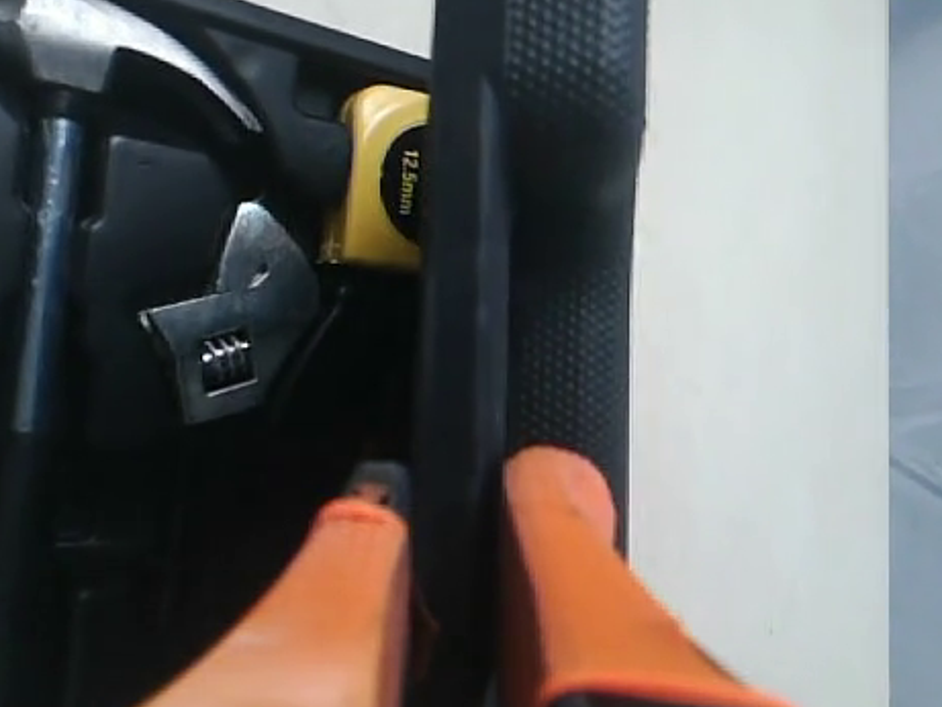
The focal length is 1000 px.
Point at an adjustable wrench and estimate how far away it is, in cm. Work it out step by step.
Pixel: (240, 342)
Opposite edges: (176, 385), (299, 249)
Apparent span = sqrt((299 - 176)^2 + (385 - 249)^2) = 183 px
Actual span: about 5.1 cm
Distance = focal length * actual span / apparent span = 1000 * 5.1 / 183 = 27.9 cm
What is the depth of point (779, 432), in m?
0.469
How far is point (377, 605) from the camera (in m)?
0.085
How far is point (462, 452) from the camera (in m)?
0.108
